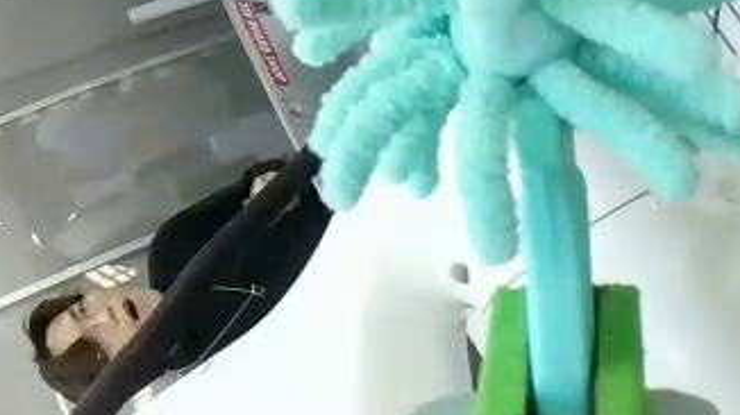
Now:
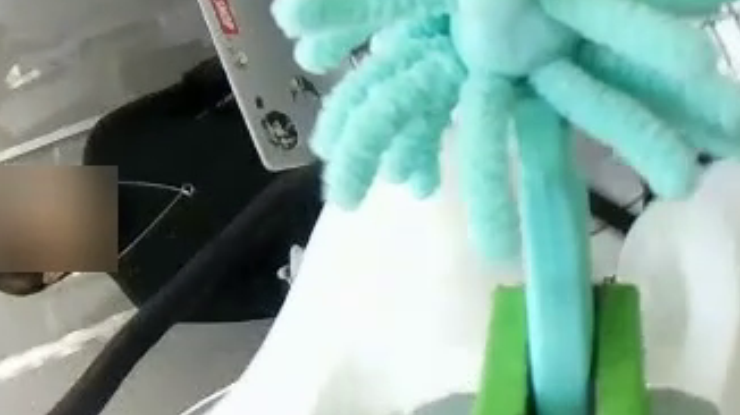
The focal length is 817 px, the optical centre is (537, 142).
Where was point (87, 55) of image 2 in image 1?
[144, 181]
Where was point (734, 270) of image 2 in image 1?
out of view
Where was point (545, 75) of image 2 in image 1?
moved
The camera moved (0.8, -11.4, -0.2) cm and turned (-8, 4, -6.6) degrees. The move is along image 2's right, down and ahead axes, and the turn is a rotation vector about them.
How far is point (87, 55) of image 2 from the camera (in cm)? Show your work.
Match in image 1: (144, 181)
Lens distortion: too large to triangulate
Depth ≈ 259.4 cm
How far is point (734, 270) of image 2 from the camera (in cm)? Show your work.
Match in image 1: out of view, so can't triangulate
Depth ≈ 36.5 cm
